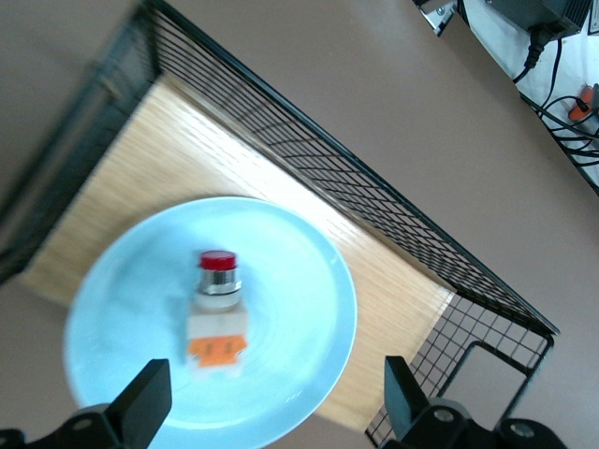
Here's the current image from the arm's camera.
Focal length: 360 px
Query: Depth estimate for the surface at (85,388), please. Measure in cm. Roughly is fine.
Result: 23 centimetres
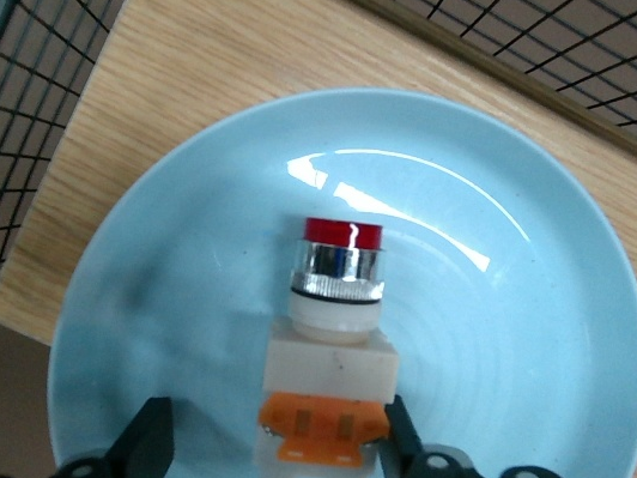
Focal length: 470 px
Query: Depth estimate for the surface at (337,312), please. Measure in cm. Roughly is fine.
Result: 13 centimetres
